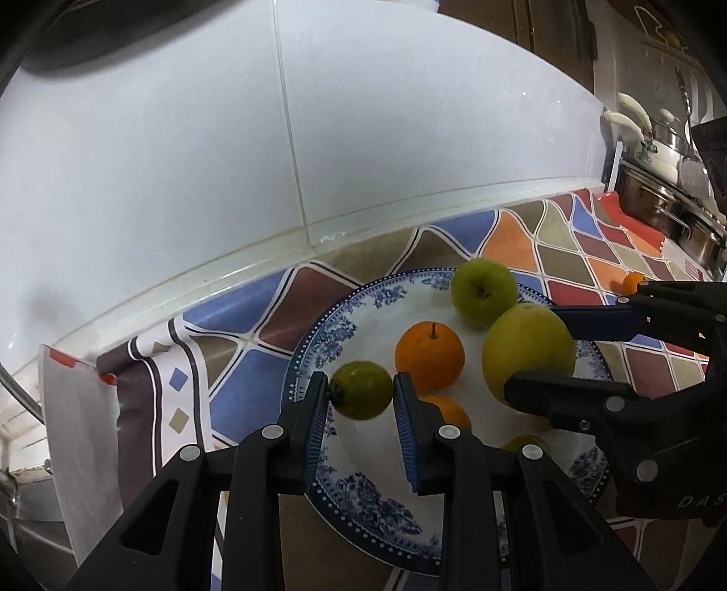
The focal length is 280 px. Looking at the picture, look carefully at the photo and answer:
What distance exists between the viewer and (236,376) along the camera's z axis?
17.9 cm

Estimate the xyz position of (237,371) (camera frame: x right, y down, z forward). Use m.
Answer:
(-0.087, 0.044, 0.182)

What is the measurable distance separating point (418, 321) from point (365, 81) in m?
0.183

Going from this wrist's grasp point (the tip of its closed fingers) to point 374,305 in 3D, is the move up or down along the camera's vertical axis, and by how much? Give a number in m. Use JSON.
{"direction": "up", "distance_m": 0.037}

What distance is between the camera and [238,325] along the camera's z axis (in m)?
0.186

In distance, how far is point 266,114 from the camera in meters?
0.141

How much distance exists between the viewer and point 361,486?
0.114 metres

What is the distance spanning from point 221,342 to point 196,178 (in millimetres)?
117

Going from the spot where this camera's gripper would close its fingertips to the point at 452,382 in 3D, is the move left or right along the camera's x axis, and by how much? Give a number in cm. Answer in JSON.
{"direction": "right", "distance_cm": 5.3}

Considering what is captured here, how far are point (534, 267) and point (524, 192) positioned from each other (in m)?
0.121

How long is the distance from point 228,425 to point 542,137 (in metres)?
0.465

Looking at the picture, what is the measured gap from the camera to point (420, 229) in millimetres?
227

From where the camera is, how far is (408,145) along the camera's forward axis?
0.202 metres

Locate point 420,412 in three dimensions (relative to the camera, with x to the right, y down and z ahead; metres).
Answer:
(0.021, 0.035, 0.089)

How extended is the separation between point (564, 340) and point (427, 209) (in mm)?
187

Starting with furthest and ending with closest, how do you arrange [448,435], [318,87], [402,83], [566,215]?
[566,215] > [402,83] > [318,87] > [448,435]

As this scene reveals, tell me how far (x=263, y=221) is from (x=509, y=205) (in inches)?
10.19

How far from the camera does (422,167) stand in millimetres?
222

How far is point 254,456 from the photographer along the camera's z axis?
64 mm

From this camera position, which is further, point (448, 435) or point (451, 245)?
point (451, 245)

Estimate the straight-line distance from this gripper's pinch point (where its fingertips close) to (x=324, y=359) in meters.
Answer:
0.048

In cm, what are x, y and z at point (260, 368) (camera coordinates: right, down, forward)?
(-7.0, 4.1, 18.3)

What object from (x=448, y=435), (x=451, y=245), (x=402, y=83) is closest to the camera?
(x=448, y=435)

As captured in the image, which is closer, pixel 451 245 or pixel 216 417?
pixel 216 417

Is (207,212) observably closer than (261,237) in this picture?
Yes

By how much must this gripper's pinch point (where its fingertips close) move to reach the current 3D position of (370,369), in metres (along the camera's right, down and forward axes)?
(0.005, -0.009, -0.013)

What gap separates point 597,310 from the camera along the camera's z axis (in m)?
0.100
